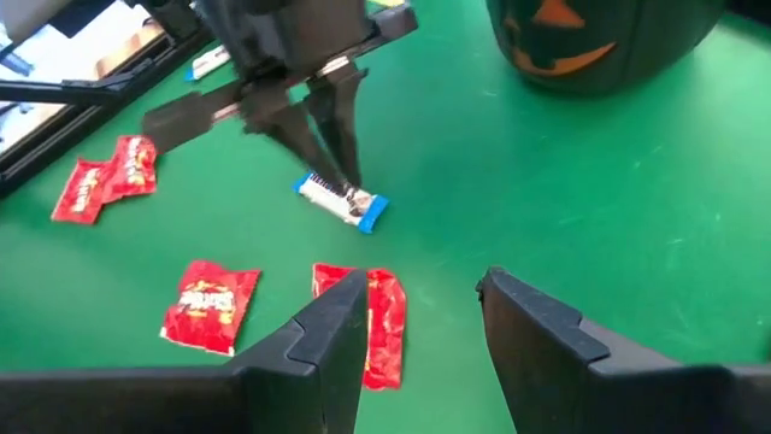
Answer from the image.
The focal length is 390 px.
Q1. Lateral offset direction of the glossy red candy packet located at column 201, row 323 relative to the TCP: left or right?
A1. Left.

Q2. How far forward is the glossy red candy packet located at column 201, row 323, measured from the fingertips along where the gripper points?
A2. 0.172 m.

